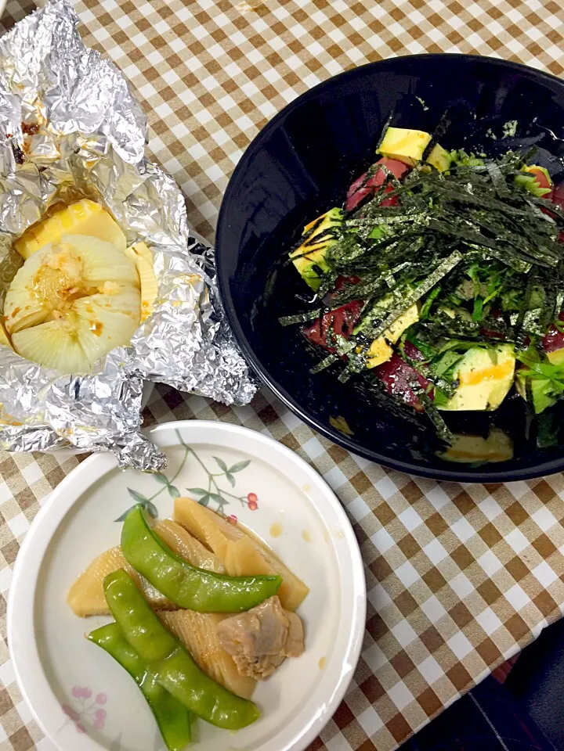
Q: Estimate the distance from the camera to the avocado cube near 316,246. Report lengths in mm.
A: Approximately 398mm.
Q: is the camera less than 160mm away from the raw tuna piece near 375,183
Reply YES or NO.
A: NO.
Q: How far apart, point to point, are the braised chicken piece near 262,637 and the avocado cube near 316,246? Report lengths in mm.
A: Approximately 171mm.
